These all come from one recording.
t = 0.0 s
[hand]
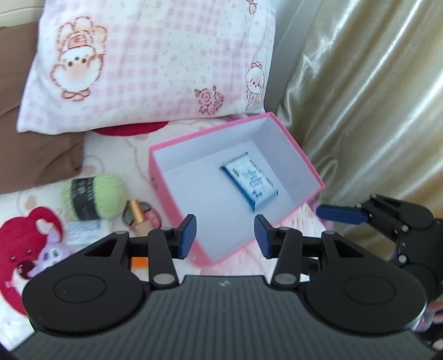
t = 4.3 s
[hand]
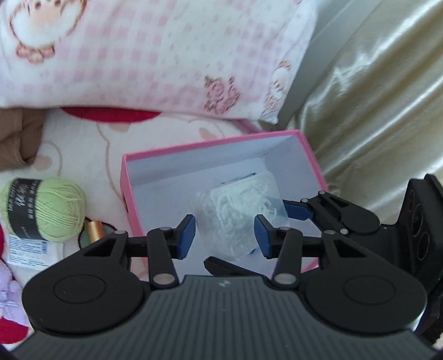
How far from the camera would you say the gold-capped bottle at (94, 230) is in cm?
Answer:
21.5
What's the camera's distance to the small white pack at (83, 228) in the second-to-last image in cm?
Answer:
29.1
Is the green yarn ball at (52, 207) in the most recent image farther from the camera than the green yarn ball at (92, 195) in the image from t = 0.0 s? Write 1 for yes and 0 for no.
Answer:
0
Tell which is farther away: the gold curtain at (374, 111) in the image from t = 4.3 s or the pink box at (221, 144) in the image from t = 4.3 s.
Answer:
gold curtain
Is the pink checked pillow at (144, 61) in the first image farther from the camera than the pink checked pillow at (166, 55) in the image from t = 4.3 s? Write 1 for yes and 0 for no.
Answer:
1
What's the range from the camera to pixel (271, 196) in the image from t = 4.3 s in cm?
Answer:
17.7
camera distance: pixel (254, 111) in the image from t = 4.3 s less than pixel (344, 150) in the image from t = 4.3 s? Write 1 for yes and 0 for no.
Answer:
1
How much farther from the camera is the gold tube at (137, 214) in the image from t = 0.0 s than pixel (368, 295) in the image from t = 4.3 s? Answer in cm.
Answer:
30.0
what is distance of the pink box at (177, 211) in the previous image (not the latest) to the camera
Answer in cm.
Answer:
28.3
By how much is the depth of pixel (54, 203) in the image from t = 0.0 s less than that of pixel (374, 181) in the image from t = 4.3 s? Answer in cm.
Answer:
24.6
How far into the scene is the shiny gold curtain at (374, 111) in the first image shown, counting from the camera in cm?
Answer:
55.3
